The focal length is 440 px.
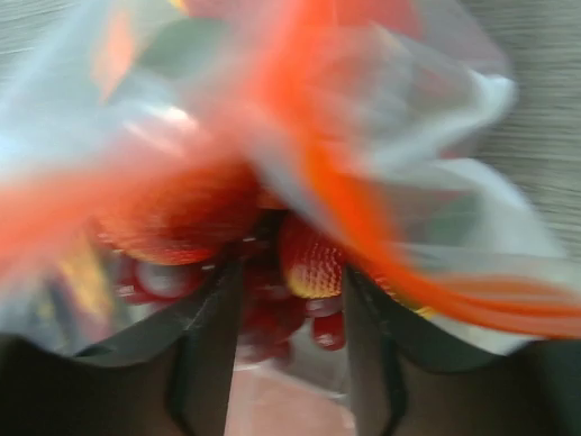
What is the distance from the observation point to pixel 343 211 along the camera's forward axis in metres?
0.15

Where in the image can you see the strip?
[381,247]

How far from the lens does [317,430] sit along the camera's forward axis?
0.745 feet

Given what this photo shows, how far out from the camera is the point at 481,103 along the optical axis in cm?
18.0

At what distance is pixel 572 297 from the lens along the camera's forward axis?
171mm

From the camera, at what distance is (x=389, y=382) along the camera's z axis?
3.08 inches

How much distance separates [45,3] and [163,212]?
1.074 feet

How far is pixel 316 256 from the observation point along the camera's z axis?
150 mm

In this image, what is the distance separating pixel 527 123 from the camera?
0.17 m

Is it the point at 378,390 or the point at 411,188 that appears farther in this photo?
the point at 411,188

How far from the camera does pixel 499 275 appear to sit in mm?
182

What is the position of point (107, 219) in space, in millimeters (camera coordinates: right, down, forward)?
(-60, 1, 145)

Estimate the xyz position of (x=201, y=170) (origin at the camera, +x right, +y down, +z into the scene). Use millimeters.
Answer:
(-29, -16, 145)

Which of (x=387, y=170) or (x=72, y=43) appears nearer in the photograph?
(x=387, y=170)

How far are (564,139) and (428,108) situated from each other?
0.06m

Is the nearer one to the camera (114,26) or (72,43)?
(114,26)

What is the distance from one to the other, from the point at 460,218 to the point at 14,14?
43.1cm

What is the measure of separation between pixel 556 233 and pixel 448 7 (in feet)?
0.33
